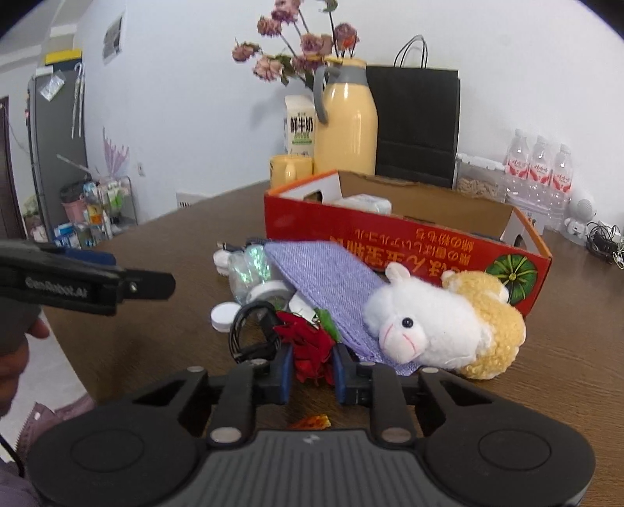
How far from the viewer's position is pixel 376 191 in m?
0.493

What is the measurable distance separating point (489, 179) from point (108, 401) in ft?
2.343

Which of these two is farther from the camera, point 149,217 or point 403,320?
point 149,217

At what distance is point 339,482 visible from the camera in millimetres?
42

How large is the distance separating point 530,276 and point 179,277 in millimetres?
377

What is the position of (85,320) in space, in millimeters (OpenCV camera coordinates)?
(-239, 41, 234)

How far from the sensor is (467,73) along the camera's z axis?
0.519 m

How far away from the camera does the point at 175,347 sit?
0.215 m

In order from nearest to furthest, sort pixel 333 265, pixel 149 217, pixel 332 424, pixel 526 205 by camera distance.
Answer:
1. pixel 332 424
2. pixel 333 265
3. pixel 526 205
4. pixel 149 217

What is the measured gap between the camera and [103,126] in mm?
1511

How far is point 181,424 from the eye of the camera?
2.40 inches

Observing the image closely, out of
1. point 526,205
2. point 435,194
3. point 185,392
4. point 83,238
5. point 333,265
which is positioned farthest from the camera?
point 83,238

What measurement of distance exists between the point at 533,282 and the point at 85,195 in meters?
2.242

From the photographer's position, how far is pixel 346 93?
1.648ft

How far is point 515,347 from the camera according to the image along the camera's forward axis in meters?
0.159

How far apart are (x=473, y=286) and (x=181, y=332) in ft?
0.799

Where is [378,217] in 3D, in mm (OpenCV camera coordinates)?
(66, -64, 280)

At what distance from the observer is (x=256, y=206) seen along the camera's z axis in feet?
1.778

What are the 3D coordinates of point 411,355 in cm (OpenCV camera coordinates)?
(5.7, 4.3, 15.8)

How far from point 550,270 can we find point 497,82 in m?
0.508

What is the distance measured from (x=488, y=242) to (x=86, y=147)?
9.593 feet

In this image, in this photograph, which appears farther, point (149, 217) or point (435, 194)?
point (149, 217)

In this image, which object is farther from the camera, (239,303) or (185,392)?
(239,303)
